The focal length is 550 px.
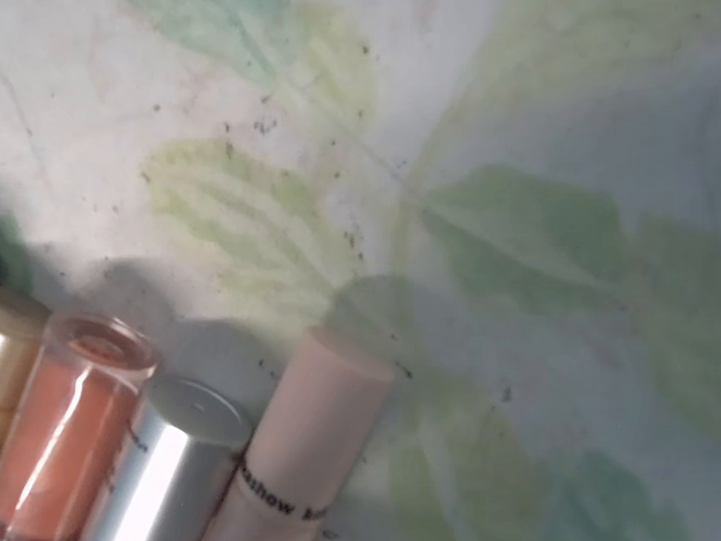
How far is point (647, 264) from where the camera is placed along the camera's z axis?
0.106 meters

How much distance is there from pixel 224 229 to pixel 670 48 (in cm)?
8.1

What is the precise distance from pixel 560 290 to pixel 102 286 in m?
0.092

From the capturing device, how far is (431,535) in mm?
111

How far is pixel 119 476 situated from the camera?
0.315 ft

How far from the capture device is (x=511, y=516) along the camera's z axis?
11.0 cm

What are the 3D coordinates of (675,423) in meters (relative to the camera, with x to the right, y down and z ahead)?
(0.054, 0.026, 0.107)

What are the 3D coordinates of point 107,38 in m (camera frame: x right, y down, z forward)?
(-0.052, -0.043, 0.109)

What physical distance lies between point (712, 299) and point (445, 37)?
0.202ft

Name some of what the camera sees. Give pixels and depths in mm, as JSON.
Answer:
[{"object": "pale pink tube", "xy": [288, 494], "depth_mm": 95}]

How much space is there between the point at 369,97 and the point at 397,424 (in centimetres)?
5.8

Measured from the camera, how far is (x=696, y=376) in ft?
0.349

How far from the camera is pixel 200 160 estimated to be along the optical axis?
0.109 m

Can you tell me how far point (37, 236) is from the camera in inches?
4.45

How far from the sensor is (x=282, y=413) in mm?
97
